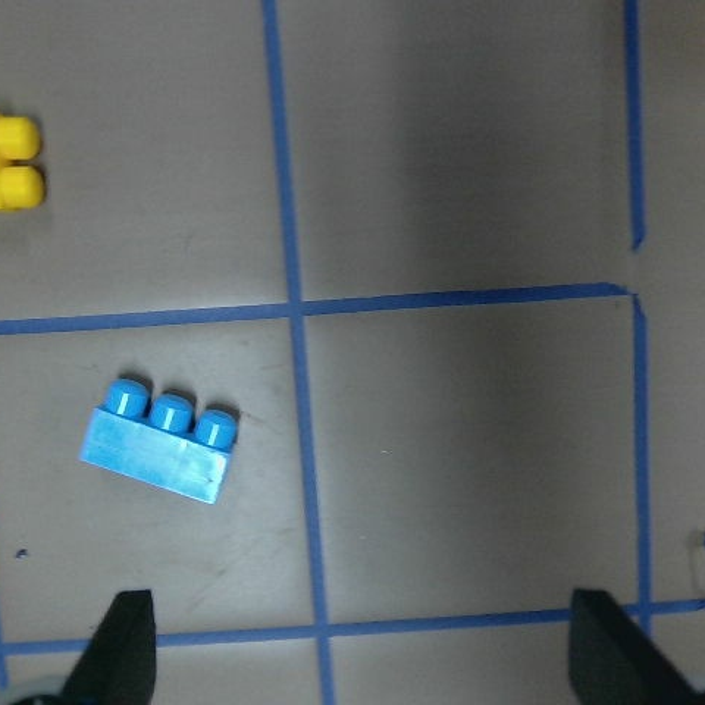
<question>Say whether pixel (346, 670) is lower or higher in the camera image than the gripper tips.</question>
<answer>Lower</answer>
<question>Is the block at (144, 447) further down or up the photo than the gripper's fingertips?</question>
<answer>Up</answer>
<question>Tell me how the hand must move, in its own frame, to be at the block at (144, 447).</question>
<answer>Left by 5.0 in; down by 1.5 in; forward by 11.6 in</answer>
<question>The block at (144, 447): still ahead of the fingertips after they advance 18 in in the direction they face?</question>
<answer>No</answer>
